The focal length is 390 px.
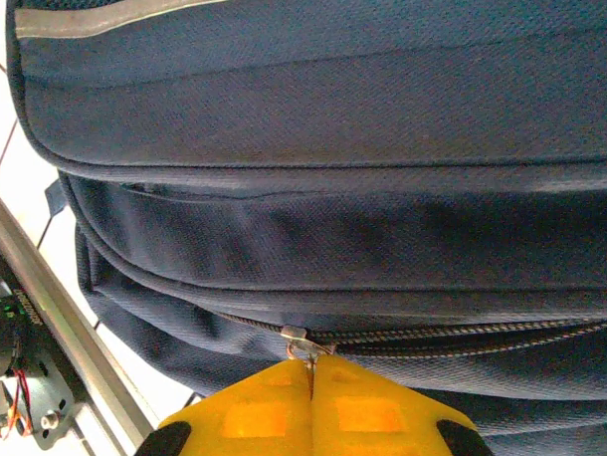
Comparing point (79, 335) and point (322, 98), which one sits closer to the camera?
point (322, 98)

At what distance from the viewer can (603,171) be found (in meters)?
0.072

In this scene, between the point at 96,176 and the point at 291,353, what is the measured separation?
80mm

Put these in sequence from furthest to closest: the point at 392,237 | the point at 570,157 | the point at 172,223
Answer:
the point at 172,223 > the point at 392,237 > the point at 570,157

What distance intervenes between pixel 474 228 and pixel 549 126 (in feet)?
0.088

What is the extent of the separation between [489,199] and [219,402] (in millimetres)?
72

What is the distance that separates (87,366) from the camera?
304 millimetres

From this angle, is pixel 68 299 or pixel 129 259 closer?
pixel 129 259

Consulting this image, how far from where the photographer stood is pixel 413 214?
9.7cm

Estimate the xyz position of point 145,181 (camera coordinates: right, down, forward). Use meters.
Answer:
(-0.048, -0.014, 0.118)

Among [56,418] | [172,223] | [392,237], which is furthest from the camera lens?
[56,418]

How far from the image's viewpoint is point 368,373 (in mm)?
78

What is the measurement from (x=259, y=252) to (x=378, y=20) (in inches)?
2.60

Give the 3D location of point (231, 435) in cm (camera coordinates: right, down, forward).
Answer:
(-1.2, 3.4, 6.3)

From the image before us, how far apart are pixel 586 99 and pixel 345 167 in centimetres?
4.9

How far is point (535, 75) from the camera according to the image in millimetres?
82

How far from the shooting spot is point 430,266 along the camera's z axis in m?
0.094

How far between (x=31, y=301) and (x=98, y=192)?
267 millimetres

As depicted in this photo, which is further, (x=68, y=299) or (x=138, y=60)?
(x=68, y=299)

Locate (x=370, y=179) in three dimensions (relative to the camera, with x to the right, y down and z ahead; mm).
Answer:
(15, -11, 89)

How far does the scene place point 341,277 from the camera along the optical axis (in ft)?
0.320

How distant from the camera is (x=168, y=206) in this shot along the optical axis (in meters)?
0.125

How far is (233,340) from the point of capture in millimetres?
124
